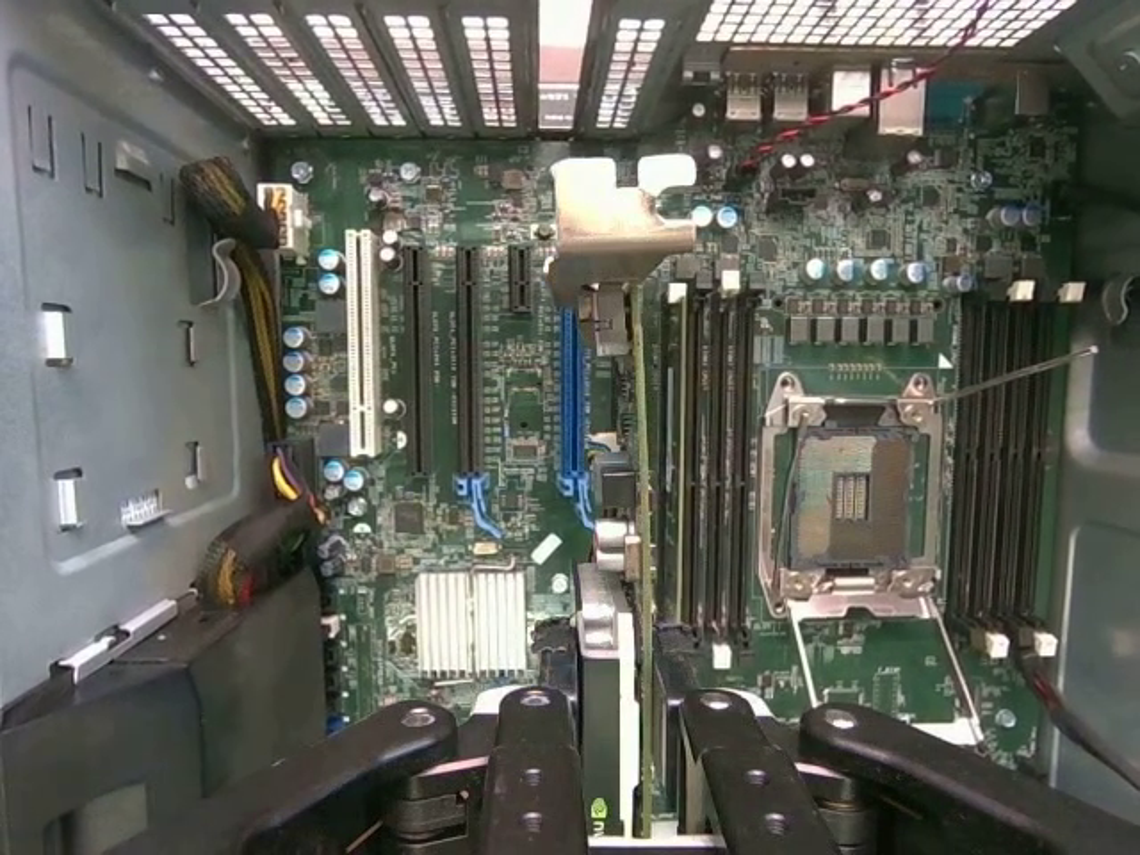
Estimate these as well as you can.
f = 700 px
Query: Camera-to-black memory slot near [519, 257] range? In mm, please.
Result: 270 mm
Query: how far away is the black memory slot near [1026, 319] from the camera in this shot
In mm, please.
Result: 283 mm
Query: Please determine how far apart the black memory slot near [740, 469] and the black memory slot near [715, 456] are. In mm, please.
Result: 12 mm
